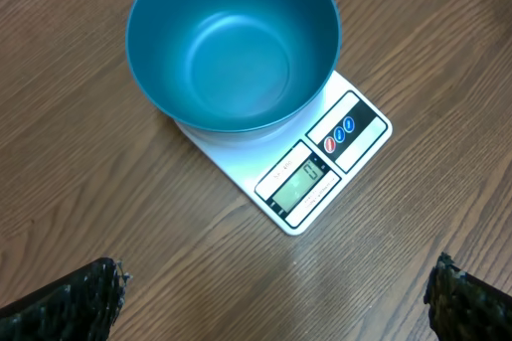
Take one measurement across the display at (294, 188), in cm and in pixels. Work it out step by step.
True span: about 5.1 cm
Edge pixels: (279, 205), (316, 166)
Span in pixels = sqrt((316 - 279)^2 + (205 - 166)^2) = 54 px
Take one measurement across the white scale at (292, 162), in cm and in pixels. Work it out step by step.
True span: about 14.9 cm
Edge pixels: (235, 182), (340, 76)
Span in pixels = sqrt((340 - 235)^2 + (182 - 76)^2) = 149 px
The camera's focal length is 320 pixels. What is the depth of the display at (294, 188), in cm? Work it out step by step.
Depth = focal length * true span / span in pixels = 320 * 5.1 / 54 = 30.2 cm
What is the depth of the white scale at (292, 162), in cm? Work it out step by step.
Depth = focal length * true span / span in pixels = 320 * 14.9 / 149 = 32.0 cm
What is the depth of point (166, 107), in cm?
24.6
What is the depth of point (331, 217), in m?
0.317
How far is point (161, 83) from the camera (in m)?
0.276
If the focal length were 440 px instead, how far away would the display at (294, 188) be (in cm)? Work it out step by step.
Depth = focal length * true span / span in pixels = 440 * 5.1 / 54 = 41.6 cm
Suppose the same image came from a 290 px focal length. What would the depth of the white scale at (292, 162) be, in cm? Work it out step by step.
Depth = focal length * true span / span in pixels = 290 * 14.9 / 149 = 29.0 cm
